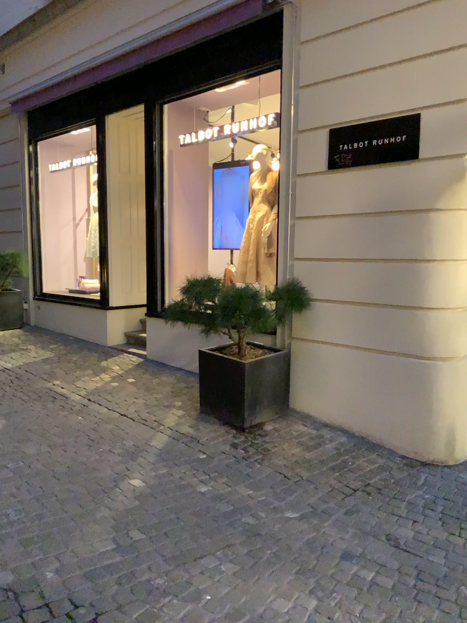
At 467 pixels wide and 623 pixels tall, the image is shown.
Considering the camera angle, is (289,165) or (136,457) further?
(289,165)

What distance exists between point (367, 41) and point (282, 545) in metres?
3.76

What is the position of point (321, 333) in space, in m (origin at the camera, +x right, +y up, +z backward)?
(0.79, -0.26, -4.62)

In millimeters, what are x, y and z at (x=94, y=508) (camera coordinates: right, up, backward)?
(-774, -1146, -2895)

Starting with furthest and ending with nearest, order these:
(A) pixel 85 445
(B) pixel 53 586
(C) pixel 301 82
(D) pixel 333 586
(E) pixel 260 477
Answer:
(C) pixel 301 82 → (A) pixel 85 445 → (E) pixel 260 477 → (D) pixel 333 586 → (B) pixel 53 586

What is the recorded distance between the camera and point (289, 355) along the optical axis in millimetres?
4832

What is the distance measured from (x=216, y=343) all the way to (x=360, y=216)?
5.45ft

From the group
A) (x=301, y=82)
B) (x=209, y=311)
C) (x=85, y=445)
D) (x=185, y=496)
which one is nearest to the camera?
(x=185, y=496)

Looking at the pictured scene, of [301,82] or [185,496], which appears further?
[301,82]

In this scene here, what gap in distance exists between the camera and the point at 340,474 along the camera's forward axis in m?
3.64

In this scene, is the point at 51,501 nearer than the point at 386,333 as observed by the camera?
Yes

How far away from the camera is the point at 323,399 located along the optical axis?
4.64 metres

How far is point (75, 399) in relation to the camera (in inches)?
193

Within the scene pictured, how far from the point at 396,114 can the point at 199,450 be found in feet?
9.87

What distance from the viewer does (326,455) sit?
3.93 metres

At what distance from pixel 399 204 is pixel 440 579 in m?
2.64

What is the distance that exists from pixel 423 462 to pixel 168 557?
228cm

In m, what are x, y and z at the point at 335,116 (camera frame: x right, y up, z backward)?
(0.88, 1.60, -4.38)

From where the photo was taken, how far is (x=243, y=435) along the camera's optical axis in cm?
424

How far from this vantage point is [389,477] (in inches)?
144

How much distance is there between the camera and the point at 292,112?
4.68 m

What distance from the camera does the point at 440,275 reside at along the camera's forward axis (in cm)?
388

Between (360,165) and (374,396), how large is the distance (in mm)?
1922
